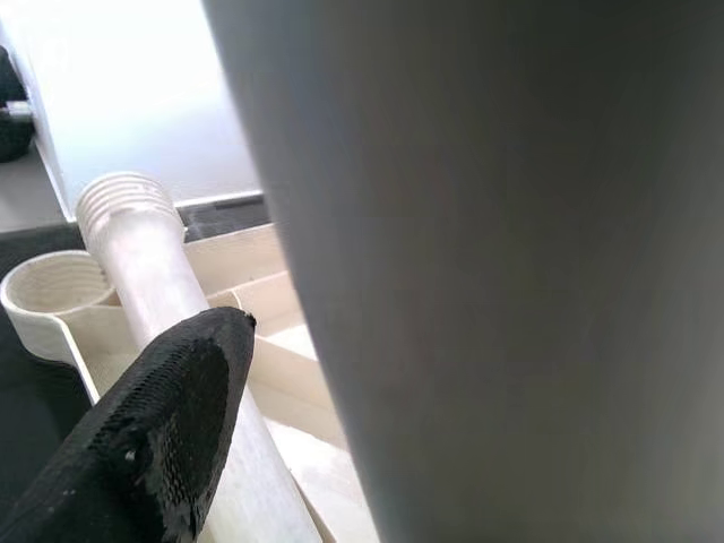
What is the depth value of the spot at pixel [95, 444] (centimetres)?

around 5.8 centimetres

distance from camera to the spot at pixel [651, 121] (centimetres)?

around 5.2 centimetres

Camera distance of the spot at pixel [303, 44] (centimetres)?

around 6.0 centimetres

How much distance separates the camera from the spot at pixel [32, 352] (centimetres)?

around 24.1 centimetres

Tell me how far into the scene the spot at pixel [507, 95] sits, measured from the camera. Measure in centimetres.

around 5.2 centimetres

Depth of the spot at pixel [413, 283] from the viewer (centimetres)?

around 6.7 centimetres

